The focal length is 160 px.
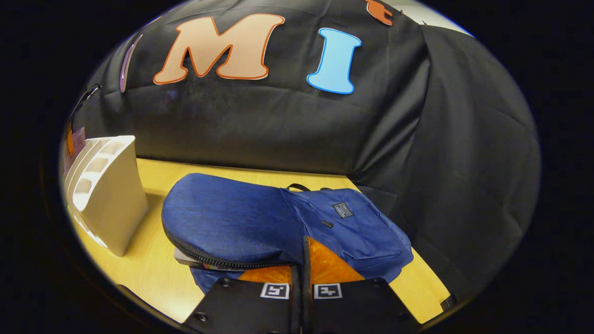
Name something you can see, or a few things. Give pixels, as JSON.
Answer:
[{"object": "bookshelf", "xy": [112, 197]}, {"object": "blue schoolbag", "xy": [232, 217]}, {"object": "pink-covered book", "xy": [76, 143]}]

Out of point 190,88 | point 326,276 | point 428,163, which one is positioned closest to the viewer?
point 326,276

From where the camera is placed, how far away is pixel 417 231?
0.622 metres

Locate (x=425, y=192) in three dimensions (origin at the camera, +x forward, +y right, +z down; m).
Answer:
(0.625, 0.659, 0.146)

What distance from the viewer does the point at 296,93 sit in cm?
48.3

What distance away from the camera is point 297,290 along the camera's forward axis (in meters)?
0.063

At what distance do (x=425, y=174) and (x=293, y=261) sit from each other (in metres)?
0.854

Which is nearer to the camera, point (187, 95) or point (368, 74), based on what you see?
point (187, 95)

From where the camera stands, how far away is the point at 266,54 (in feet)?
1.264

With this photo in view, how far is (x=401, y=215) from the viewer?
0.742 m

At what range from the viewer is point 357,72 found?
1.584 feet

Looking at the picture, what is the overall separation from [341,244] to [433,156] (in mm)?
760

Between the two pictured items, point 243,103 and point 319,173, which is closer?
point 243,103

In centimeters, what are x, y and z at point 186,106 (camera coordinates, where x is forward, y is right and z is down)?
(41.1, -37.2, -23.4)

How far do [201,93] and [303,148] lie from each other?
425 mm

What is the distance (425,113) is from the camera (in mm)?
613

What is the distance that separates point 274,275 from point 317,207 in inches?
8.33

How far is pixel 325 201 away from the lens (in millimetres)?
303
